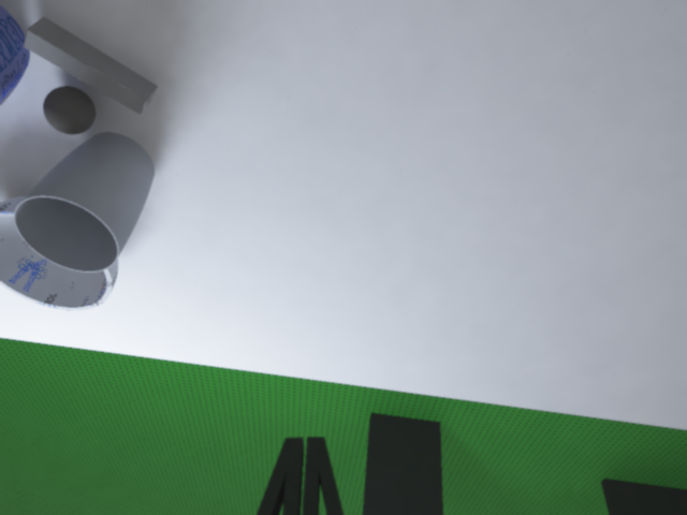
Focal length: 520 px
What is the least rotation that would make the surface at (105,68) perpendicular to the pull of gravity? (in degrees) 89 deg
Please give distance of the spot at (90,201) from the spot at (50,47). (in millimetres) 119 mm
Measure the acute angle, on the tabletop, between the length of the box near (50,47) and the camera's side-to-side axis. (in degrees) 34 deg
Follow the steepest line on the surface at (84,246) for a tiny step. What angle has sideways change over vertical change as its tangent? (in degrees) 2 deg
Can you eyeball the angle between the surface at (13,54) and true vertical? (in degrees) 8 deg
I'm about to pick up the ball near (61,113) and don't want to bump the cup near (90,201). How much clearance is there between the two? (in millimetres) 10 mm
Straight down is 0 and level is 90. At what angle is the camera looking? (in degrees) 45 deg
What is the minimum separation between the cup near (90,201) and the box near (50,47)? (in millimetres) 46 mm
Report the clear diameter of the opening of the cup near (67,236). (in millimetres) 81 mm
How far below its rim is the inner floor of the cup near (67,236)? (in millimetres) 101 mm
